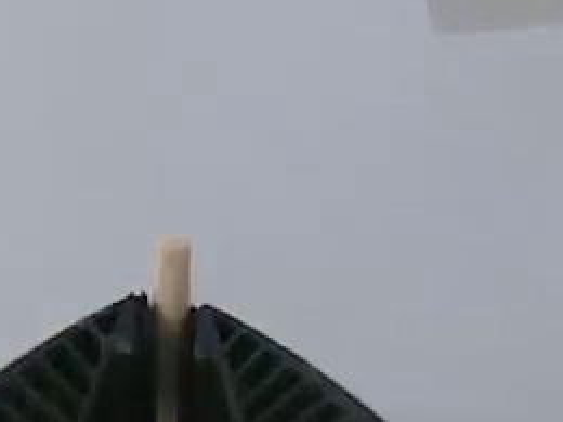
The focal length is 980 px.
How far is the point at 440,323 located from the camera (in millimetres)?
409

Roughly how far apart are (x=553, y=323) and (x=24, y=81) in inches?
9.17

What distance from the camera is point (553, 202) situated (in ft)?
1.262

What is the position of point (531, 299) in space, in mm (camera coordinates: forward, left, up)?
(401, -98, -34)

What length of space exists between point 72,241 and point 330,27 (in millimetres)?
142

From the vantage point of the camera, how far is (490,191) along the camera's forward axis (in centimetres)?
38.7

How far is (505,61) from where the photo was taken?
368 mm

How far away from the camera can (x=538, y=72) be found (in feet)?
1.206

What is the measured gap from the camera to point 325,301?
41.0cm

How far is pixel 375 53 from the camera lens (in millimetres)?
374

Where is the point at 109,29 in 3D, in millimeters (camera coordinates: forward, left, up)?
(384, 68, 72)

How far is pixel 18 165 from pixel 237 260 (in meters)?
0.101

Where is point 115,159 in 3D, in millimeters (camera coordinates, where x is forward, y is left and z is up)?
(400, 68, 21)

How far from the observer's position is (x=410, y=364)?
1.366 feet

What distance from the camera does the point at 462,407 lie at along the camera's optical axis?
16.53 inches
